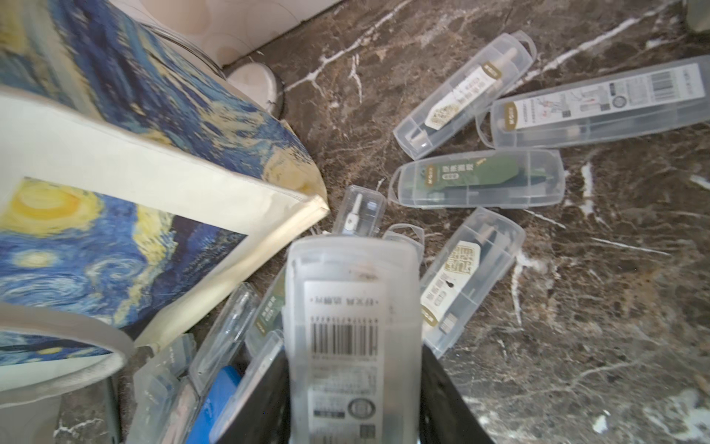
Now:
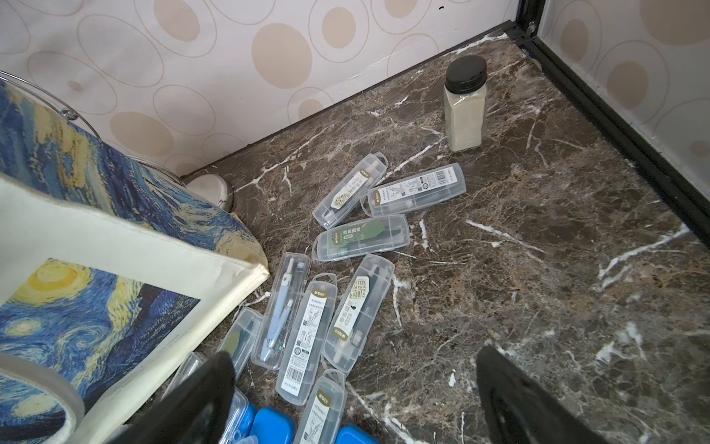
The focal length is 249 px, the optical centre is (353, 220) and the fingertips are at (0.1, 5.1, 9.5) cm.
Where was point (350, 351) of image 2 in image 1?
[436, 337]
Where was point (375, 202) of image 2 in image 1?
[505, 124]
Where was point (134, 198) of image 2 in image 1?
[131, 85]
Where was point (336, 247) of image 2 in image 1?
[427, 189]
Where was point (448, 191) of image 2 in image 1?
[671, 116]
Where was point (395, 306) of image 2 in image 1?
[514, 293]
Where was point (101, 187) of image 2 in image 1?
[66, 60]
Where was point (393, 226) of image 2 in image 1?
[533, 170]
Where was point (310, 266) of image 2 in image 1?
[384, 208]
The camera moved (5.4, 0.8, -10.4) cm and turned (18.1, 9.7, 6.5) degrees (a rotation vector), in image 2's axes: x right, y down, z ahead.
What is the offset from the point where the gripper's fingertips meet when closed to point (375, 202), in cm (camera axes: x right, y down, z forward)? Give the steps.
In image 1: (505, 124)
Lens distortion: small
Without the rotation = (505, 124) rotated by (-18.1, -9.7, -6.5) degrees = (438, 199)
Parallax in x = 438 - 375 = 63 px
Pixels from centre = 438 - 353 = 85 px
Depth = (focal length * move right - pixels from centre * move ahead) / parallax = (249 * 5.4 - 85 * (-10.4)) / 63 = (1344.6 - (-884)) / 63 = 2228.6 / 63 = 35.4 cm
Right of the camera: about 3.0 cm
Down from the camera: about -2.4 cm
Offset = (right, down, depth) - fingertips = (3.0, -2.4, 35.4) - (0.1, 5.1, 9.5) = (2.9, -7.5, 25.9) cm
Would closing now pinch that exact spot? no
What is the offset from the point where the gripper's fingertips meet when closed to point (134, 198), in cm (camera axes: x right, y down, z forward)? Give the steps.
In image 1: (131, 85)
Lens distortion: small
Without the rotation = (131, 85) rotated by (-18.1, -9.7, -6.5) degrees = (61, 188)
Parallax in x = 61 - 134 = -73 px
Pixels from centre = 61 - 353 = -292 px
Depth = (focal length * move right - pixels from centre * move ahead) / parallax = (249 * 5.4 - (-292) * (-10.4)) / (-73) = (1344.6 - 3036.8) / (-73) = -1692.2 / (-73) = 23.2 cm
Right of the camera: about -20.6 cm
Down from the camera: about -2.0 cm
Offset = (right, down, depth) - fingertips = (-20.6, -2.0, 23.2) - (0.1, 5.1, 9.5) = (-20.7, -7.1, 13.7) cm
Would closing now pinch that exact spot? no
